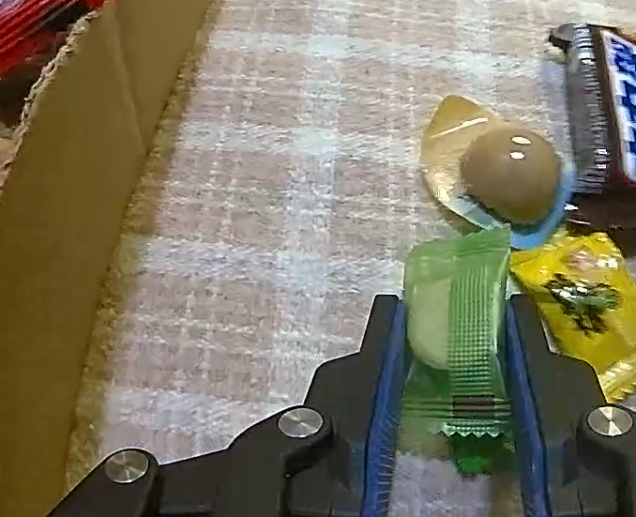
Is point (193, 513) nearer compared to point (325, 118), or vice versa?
point (193, 513)

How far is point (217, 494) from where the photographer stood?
0.078 m

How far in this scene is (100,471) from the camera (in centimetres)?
7.9

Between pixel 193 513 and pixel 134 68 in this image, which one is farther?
pixel 134 68

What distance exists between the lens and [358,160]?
158mm

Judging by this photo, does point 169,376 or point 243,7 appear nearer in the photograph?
point 169,376

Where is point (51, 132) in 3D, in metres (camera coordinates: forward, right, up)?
(0.094, -0.049, 0.020)

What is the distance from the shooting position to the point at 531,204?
141mm

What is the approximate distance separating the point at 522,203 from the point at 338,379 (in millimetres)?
73

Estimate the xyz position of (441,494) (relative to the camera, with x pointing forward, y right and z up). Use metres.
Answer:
(0.121, 0.025, -0.054)

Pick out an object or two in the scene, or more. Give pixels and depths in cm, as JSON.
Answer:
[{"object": "checked tablecloth", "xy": [316, 103], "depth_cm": 16.7}, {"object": "green candy", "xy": [456, 328], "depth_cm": 11.9}]

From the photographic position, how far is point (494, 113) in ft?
0.539

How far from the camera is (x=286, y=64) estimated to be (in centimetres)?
17.4

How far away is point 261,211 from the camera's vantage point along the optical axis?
152mm

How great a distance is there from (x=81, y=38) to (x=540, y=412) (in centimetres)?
10.2

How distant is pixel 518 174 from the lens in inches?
5.56

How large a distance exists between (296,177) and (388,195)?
0.025 metres
